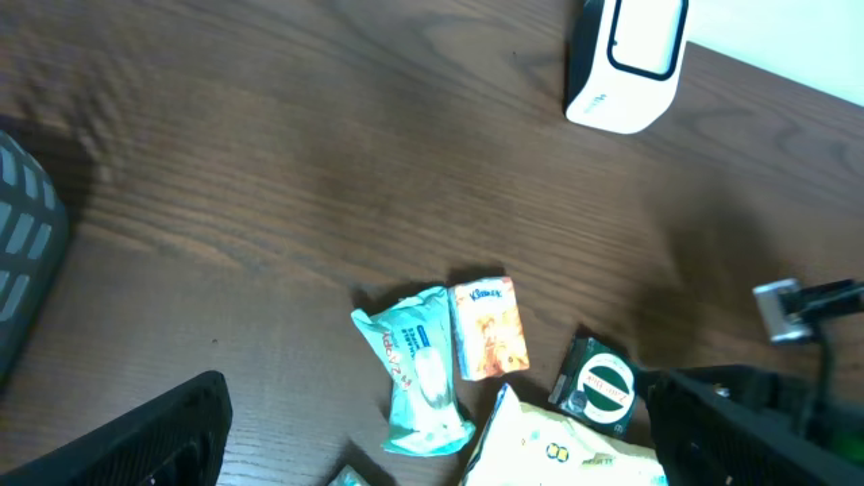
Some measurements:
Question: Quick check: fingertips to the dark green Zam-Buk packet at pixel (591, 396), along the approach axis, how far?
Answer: 196 millimeters

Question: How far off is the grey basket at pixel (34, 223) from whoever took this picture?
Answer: 240 millimeters

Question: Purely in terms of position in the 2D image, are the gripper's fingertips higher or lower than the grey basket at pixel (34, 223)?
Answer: lower

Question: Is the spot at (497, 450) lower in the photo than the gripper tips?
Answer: yes

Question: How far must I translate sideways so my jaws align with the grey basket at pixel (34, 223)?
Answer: left: 221 millimeters

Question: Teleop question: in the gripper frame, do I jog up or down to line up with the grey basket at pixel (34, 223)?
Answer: down

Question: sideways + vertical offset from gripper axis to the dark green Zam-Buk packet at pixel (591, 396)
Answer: right: 128 millimeters and down: 197 millimeters

